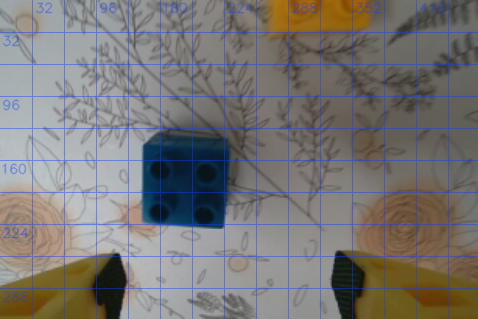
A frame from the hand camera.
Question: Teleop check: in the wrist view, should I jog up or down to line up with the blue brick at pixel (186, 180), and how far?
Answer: Up 1.4cm.

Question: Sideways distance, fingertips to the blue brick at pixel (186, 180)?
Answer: Left 1.5cm.

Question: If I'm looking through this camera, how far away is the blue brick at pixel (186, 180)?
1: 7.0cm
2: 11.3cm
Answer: 2

